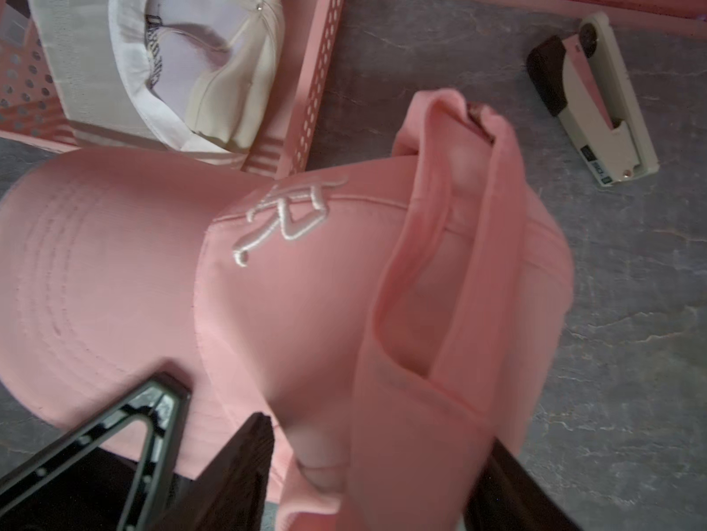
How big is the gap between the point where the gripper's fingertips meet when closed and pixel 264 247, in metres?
0.063

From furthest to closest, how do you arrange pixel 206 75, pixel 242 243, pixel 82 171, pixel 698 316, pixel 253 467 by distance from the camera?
pixel 698 316, pixel 206 75, pixel 82 171, pixel 242 243, pixel 253 467

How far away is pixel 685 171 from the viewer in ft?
0.932

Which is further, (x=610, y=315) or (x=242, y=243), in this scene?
(x=610, y=315)

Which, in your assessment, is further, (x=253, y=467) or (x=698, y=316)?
(x=698, y=316)

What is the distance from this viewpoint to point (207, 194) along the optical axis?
0.401 feet

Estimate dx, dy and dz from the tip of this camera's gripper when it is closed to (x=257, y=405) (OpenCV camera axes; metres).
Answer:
(-0.035, -0.005, 0.006)

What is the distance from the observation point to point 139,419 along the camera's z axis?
0.361 feet

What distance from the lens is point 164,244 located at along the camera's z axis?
11.0 cm

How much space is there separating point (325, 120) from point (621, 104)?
11.16 inches

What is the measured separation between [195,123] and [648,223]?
1.470 feet

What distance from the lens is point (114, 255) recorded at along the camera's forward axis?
4.32 inches

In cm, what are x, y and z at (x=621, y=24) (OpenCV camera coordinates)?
(28.0, -23.5, 30.1)

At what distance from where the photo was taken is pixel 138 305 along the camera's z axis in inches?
4.30

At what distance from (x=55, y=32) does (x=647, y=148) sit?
56.0cm

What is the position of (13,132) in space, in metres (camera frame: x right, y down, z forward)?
(-0.315, -0.114, 0.278)

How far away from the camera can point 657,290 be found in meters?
0.284

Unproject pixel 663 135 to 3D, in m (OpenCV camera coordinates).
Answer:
(0.308, -0.120, 0.287)

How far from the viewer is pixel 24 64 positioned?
320 millimetres

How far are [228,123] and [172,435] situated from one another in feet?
0.840

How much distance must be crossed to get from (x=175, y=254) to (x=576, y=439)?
1.213 feet

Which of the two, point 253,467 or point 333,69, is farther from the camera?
point 333,69

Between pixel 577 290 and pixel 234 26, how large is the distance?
1.357ft

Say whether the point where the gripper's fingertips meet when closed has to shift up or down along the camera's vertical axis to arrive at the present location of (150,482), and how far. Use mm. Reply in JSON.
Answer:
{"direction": "down", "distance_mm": 25}

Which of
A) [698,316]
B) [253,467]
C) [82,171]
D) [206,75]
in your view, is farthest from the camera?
[698,316]

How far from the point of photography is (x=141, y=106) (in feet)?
0.955

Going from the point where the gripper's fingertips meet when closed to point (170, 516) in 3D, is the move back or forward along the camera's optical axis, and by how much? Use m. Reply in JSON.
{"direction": "back", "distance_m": 0.042}
